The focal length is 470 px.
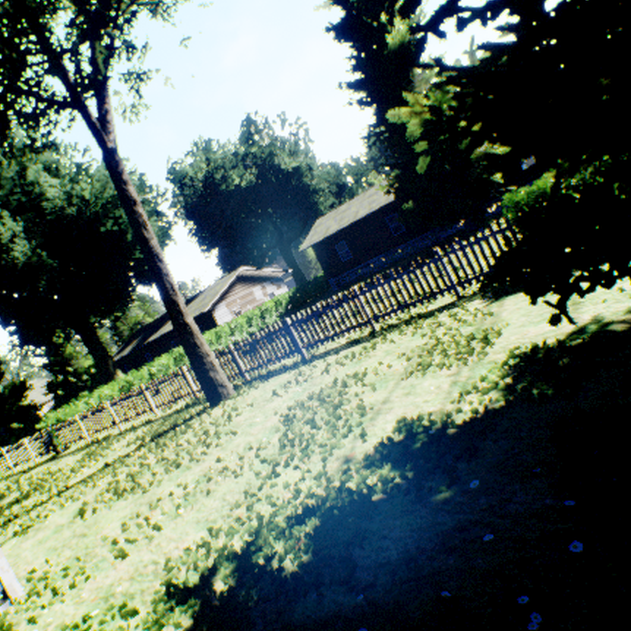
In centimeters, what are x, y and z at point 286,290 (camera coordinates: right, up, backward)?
(-311, 253, -4766)

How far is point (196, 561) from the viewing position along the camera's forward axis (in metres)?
5.05

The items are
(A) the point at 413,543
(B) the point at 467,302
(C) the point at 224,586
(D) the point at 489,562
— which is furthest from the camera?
(B) the point at 467,302

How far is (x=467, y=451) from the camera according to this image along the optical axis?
4.63 m

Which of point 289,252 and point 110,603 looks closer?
point 110,603

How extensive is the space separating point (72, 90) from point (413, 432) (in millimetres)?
13490

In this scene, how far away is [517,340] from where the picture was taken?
281 inches

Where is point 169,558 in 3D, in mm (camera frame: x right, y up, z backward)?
(-1728, -2846, -5449)

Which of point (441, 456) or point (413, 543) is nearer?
point (413, 543)

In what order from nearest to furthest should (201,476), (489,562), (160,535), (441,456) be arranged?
(489,562) < (441,456) < (160,535) < (201,476)

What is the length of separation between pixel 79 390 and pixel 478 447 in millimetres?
59310

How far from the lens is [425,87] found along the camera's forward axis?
31237 millimetres

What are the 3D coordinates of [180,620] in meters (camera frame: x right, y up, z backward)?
(-1.23, -2.75, -4.22)

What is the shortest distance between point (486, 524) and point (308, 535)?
5.55 ft

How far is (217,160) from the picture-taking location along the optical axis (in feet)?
165

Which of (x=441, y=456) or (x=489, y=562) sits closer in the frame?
(x=489, y=562)

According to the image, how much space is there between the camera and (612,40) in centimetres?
292

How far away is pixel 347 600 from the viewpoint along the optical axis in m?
3.49

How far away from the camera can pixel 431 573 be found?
11.1 ft

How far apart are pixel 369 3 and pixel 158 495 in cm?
787

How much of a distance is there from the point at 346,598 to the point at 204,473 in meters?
5.12

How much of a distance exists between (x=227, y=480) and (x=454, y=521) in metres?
4.28

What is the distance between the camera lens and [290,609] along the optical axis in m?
3.69
